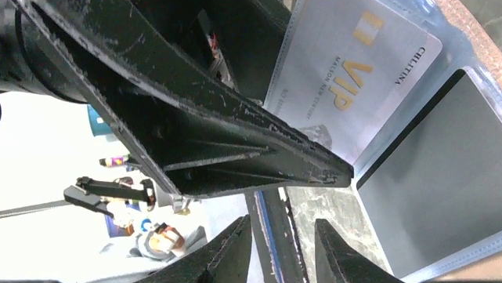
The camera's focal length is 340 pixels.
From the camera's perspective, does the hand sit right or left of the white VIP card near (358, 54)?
left
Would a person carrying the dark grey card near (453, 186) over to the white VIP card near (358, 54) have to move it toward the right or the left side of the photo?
left
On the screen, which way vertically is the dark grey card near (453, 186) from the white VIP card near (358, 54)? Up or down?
down
